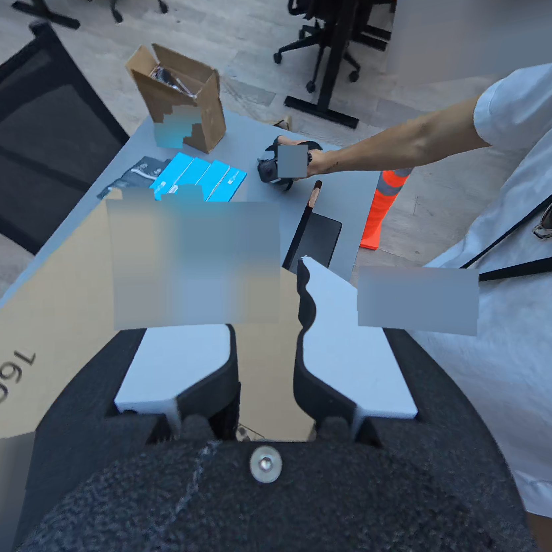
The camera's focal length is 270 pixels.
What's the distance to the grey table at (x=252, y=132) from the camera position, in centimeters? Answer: 86.7 centimeters.
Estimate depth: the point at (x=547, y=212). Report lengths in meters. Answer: Depth: 0.224 meters.
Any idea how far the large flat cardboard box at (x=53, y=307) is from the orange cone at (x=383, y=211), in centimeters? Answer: Close to 138.1 centimeters.
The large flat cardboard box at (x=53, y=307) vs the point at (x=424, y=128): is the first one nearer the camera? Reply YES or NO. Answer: YES
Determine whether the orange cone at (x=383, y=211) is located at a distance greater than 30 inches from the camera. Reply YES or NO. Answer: YES
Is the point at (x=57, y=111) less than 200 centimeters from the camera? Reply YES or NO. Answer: YES
